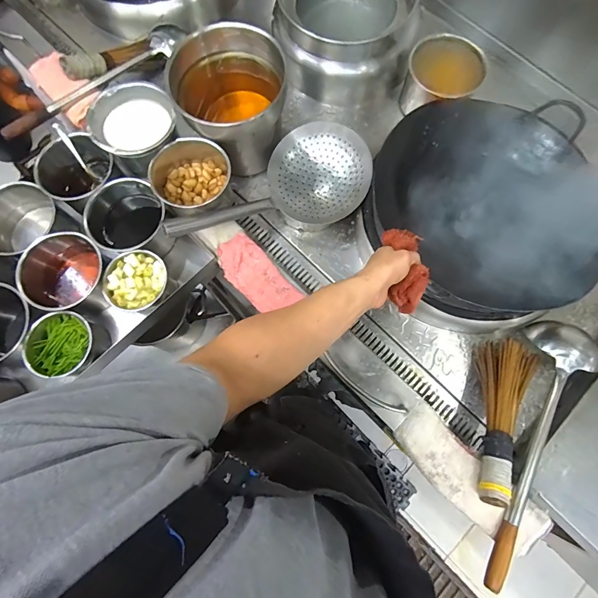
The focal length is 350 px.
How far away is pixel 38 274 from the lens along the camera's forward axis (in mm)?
703

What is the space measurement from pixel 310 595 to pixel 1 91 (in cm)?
224.8

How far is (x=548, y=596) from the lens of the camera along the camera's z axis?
127.0cm

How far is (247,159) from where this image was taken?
32.65 inches

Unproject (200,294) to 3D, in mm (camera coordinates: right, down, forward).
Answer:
(-319, -13, 1140)

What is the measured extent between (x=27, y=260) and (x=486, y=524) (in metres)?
0.965

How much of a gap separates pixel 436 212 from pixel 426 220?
0.031m

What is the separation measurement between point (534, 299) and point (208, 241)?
2.046ft

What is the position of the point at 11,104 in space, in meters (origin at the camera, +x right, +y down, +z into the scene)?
(-1.199, -0.810, 1.466)

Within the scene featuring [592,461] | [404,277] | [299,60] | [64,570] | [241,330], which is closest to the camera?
[64,570]

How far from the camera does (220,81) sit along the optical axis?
2.596 feet

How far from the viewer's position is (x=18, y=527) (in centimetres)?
14.6

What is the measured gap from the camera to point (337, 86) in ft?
3.148

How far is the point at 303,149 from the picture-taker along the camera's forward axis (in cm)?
82.3

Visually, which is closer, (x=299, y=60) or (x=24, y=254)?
(x=24, y=254)

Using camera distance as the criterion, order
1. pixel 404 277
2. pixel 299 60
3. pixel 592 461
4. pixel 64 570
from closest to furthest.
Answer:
pixel 64 570 < pixel 404 277 < pixel 592 461 < pixel 299 60

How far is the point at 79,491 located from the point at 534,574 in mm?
1740

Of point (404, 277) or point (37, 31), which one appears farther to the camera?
point (37, 31)

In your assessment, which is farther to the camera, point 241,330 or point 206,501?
point 241,330

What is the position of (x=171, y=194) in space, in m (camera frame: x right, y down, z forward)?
(-0.274, -0.223, 0.754)

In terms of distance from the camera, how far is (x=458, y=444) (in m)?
0.632

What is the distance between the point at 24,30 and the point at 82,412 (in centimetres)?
131.4

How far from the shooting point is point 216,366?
0.373 meters
